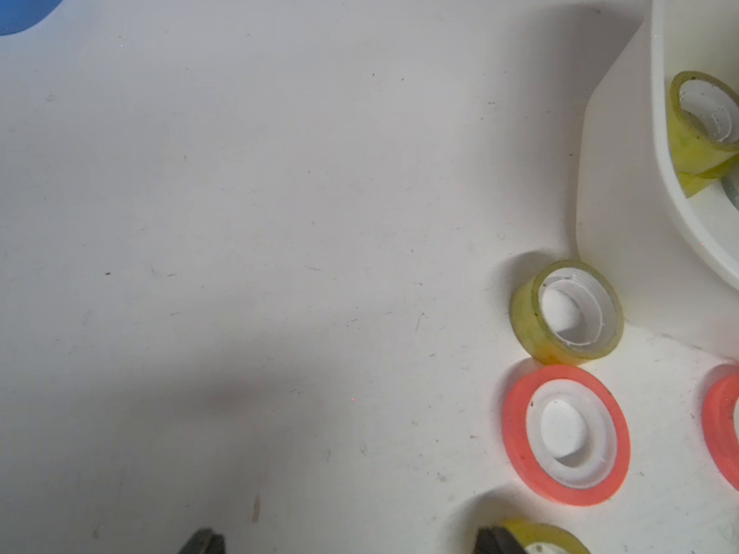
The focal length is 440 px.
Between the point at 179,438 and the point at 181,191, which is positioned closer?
the point at 179,438

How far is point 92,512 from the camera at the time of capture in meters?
0.139

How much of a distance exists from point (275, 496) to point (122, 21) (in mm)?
220

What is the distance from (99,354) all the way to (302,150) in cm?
11.9

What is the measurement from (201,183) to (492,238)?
0.136 metres

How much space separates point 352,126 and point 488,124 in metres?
0.074

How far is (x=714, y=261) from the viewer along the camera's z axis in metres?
0.147

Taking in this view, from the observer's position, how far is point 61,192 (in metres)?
0.178

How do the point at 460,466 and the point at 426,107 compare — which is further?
the point at 426,107

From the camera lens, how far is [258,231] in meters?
0.190

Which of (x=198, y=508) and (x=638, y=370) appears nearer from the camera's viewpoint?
(x=198, y=508)

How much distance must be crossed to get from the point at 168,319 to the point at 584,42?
0.931 ft

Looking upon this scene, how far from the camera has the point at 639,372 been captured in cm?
20.3

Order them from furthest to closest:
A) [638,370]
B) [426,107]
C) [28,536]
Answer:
[426,107]
[638,370]
[28,536]

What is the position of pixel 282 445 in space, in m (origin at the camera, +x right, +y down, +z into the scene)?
(-0.033, 0.059, 0.159)

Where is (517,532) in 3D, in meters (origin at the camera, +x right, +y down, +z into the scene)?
(0.051, 0.083, 0.151)

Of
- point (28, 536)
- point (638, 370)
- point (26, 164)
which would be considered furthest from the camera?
point (638, 370)

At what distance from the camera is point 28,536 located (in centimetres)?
13.3

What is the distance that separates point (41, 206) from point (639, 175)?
23.4 cm

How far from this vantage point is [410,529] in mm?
158

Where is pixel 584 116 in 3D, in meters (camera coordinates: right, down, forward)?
(0.121, -0.085, 0.258)

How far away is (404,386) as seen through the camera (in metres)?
0.178

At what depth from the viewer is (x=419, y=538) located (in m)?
0.157
